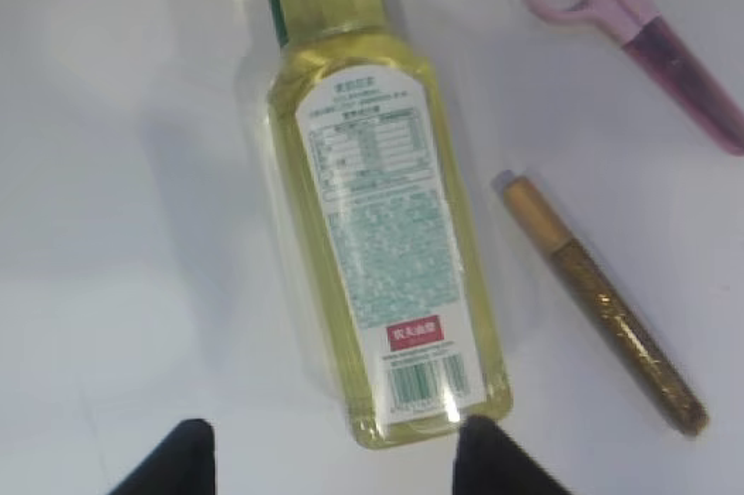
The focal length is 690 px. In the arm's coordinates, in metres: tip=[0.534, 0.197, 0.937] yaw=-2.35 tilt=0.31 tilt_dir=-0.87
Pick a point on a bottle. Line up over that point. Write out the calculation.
Bottle: at (376, 195)
Where the gripper would land: (318, 332)
Offset right in the image ≈ 0.019 m
Offset up in the image ≈ 0.054 m
Image right, in the arm's axes = (cos(yaw), sin(yaw)) = (cos(-2.35), sin(-2.35)) = (-0.703, -0.711)
Image up, in the arm's axes = (-sin(yaw), cos(yaw)) = (0.711, -0.703)
Move = offset right × image right + offset up × image up = 0.019 × (-0.703, -0.711) + 0.054 × (0.711, -0.703) = (0.025, -0.051) m
Target = tip + move = (0.534, 0.197) + (0.025, -0.051) = (0.559, 0.146) m
Length of the move = √(0.025² + (-0.051)²) = 0.057 m
Already lined up (within 0.02 m)? 0.057 ≥ 0.02, so no
